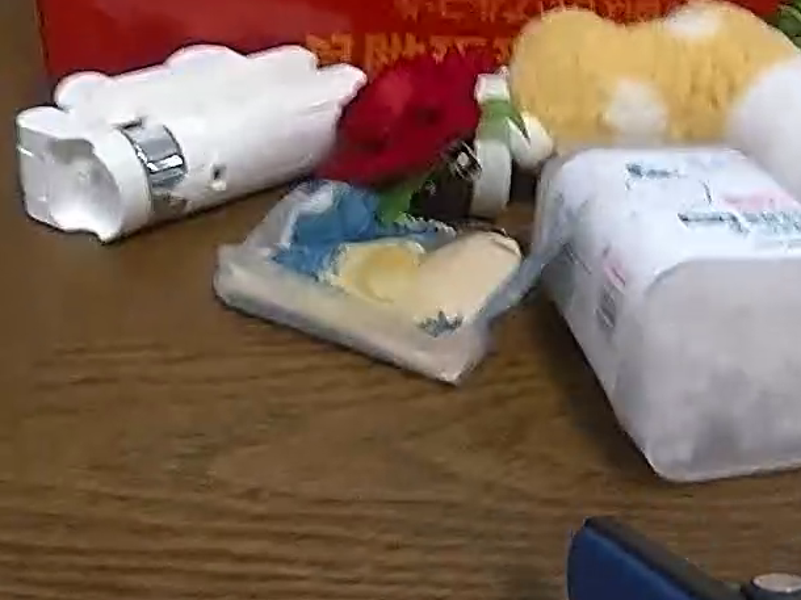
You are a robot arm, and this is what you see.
Of the two upright gridlines in a rule-of-thirds overlay, which one, right or left, is more distant from the orange-and-white plush cat? left
For a grab at the centre of this view, which way should the robot correct to get the orange-and-white plush cat, left or right? right
Which is safer from a crop that removes the bottom part of the photo, the red flower at x=407, y=120 or the plastic packet at x=374, y=290? the red flower
